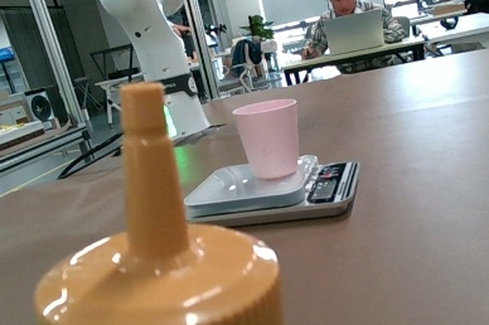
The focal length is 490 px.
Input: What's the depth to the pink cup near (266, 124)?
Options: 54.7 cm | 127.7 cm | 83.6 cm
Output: 54.7 cm
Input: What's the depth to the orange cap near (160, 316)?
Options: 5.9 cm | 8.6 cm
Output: 8.6 cm
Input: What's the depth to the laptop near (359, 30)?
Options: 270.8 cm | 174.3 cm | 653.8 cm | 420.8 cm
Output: 270.8 cm
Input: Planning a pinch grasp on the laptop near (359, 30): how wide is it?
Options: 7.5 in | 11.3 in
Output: 7.5 in
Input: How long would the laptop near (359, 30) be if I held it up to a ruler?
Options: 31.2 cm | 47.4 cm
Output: 31.2 cm
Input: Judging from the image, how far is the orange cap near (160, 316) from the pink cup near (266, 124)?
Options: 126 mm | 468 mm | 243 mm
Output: 468 mm
